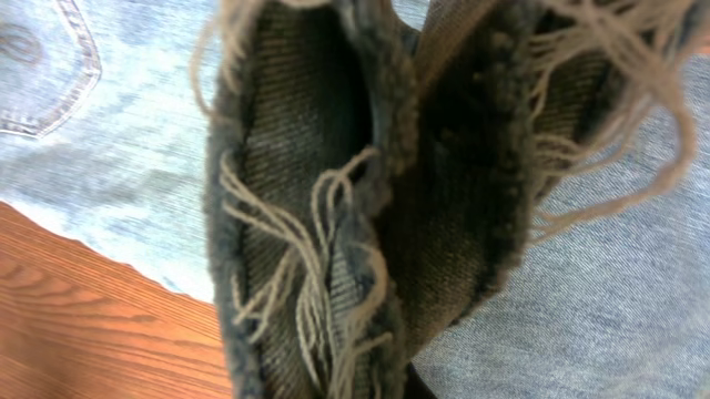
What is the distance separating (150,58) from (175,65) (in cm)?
1.9

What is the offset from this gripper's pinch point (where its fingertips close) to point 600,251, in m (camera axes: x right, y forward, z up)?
(0.134, 0.097, 0.006)

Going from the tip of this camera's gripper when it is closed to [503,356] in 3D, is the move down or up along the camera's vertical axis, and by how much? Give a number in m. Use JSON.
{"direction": "down", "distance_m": 0.063}

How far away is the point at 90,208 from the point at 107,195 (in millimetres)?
13

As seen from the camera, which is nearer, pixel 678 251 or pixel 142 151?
pixel 678 251

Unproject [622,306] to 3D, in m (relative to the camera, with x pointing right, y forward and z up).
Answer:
(0.150, 0.197, -0.060)

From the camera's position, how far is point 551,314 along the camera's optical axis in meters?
0.208

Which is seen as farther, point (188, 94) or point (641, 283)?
point (188, 94)

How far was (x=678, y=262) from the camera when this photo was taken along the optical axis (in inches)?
7.24

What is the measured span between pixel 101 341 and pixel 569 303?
37.7 cm

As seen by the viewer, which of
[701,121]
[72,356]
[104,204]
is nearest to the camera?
[701,121]

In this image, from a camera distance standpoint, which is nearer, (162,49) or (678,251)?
(678,251)

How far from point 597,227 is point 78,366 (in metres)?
0.446

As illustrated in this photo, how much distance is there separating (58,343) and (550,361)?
421mm

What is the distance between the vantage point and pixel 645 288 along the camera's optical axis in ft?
0.628

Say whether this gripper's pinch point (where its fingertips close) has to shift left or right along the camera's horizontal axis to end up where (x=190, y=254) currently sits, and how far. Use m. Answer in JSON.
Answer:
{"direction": "left", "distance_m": 0.097}

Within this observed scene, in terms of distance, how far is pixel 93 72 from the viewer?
0.776 ft

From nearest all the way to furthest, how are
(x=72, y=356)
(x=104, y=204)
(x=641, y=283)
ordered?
(x=641, y=283)
(x=104, y=204)
(x=72, y=356)

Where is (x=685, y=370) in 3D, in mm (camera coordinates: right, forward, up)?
(184, 198, -96)

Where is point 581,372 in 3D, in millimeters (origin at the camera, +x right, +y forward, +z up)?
(137, 213, -105)

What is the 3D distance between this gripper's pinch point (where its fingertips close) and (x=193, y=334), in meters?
0.244

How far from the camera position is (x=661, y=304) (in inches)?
7.54

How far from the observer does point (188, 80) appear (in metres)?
0.225

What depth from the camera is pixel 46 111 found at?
0.796 feet

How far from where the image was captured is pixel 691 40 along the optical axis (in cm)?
15.6

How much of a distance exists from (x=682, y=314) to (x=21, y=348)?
0.542 meters

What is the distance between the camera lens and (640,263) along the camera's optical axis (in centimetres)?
18.8
